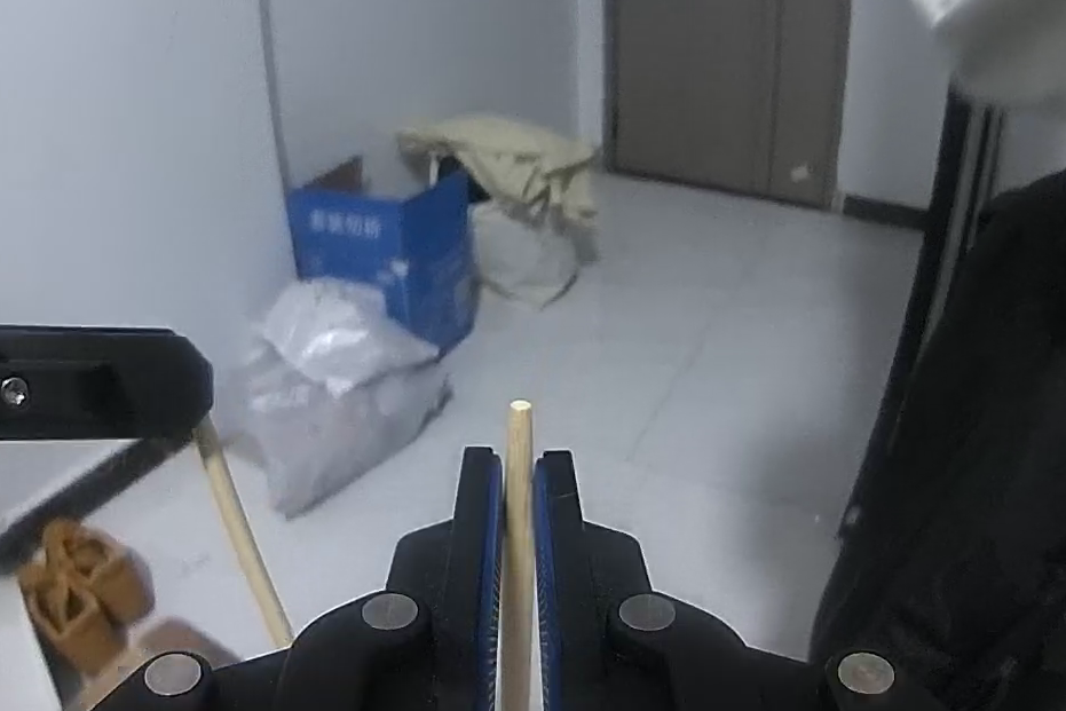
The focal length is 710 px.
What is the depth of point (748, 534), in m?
0.999
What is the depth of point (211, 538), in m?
1.004
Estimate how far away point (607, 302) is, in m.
1.677
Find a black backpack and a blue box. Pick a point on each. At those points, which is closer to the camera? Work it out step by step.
Black backpack: at (1015, 508), depth ≈ 23.5 cm
Blue box: at (403, 245), depth ≈ 127.8 cm
Comparison: 23.5 < 127.8
Closer: black backpack
